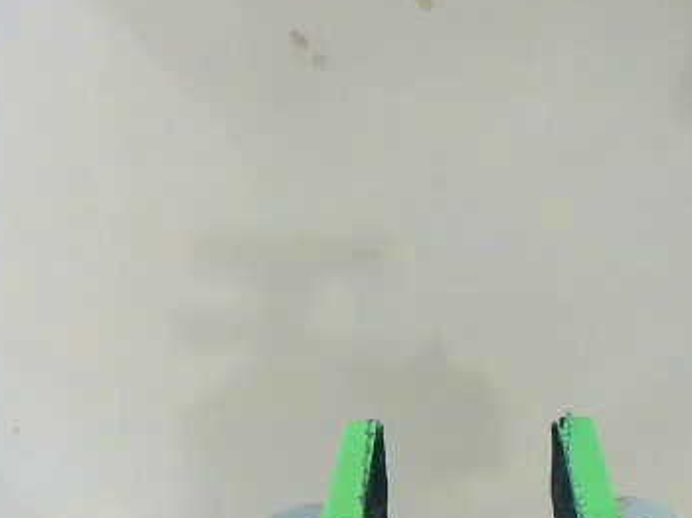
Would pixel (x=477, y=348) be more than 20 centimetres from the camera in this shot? Yes
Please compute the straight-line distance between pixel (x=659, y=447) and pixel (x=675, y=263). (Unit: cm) Around 8.8 centimetres
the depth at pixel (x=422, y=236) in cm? Around 31.5 centimetres
